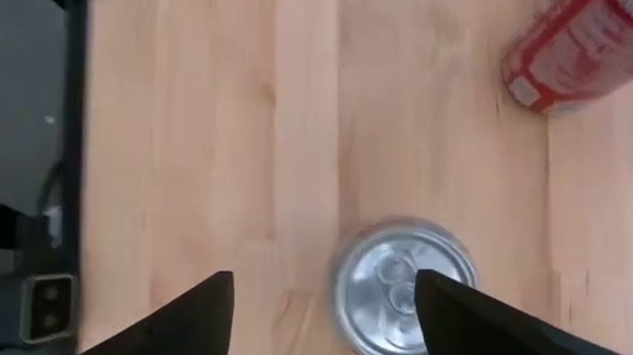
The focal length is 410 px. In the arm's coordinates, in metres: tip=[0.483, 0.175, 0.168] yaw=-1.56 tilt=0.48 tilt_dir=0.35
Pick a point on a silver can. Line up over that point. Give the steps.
Silver can: pixel (405, 292)
Spot straight below the gripper: (339, 274)
Gap right in the image ~ 0.025 m
Gap up in the image ~ -0.006 m
Image right, in the arm's axes = (cos(yaw), sin(yaw)) = (cos(-1.56), sin(-1.56)) = (0.011, -1.000)
Image up, in the arm's axes = (-sin(yaw), cos(yaw)) = (1.000, 0.011)
Move = gap right * image right + gap up * image up = 0.025 * (0.011, -1.000) + (-0.006) * (1.000, 0.011) = (-0.006, -0.025) m
Target = tip + move = (0.483, 0.175) + (-0.006, -0.025) = (0.477, 0.150) m
Distance to move = sqrt((-0.006)**2 + (-0.025)**2) = 0.026 m
Lined up before moving (within 0.02 m)? 0.026 >= 0.02, so no
